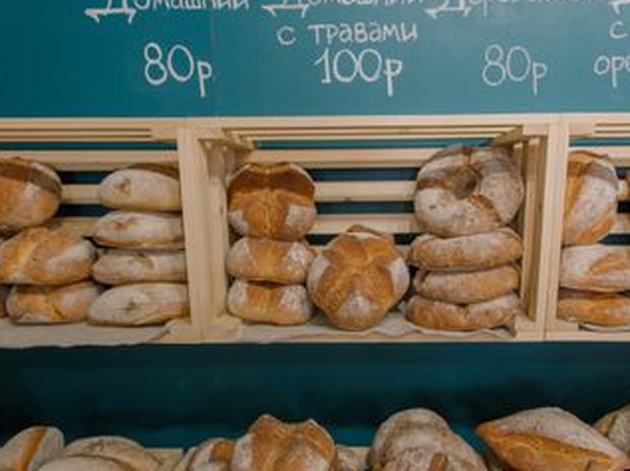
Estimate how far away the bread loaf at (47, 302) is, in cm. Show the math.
Edges: (5, 300), (100, 293)
Real size ≈ 24.0 cm
Size in the image = √((100 - 5)² + (300 - 293)²) = 95 px
Focal length ≈ 480 px
Distance from the camera = focal length · real size / size in the image = 480 · 24.0 / 95 = 121.3 cm
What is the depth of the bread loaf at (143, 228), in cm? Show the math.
Edges: (91, 230), (184, 233)
Real size ≈ 22.7 cm
Size in the image = √((184 - 91)² + (233 - 230)²) = 93 px
Distance from the camera = focal length · real size / size in the image = 480 · 22.7 / 93 = 117.2 cm
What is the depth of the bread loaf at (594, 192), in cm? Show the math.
Edges: (594, 152), (588, 244)
Real size ≈ 23.1 cm
Size in the image = √((594 - 588)² + (244 - 152)²) = 92 px
Distance from the camera = focal length · real size / size in the image = 480 · 23.1 / 92 = 120.5 cm
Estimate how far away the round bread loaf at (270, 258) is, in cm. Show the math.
Edges: (225, 257), (310, 264)
Real size ≈ 21.5 cm
Size in the image = √((310 - 225)² + (264 - 257)²) = 85 px
Distance from the camera = focal length · real size / size in the image = 480 · 21.5 / 85 = 121.4 cm
